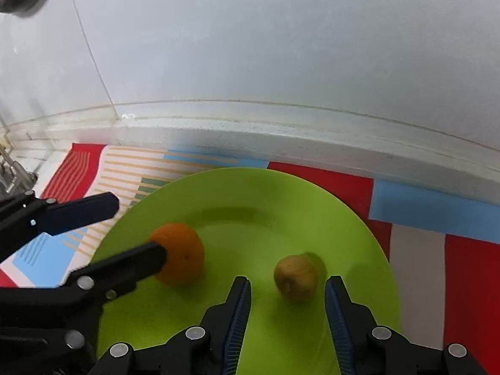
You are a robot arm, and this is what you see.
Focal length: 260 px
> Quick check: width of the tan fruit @ 294,273?
About 0.025 meters.
> How far into the scene is the tan fruit @ 294,273, counting from the camera?
About 0.144 meters.
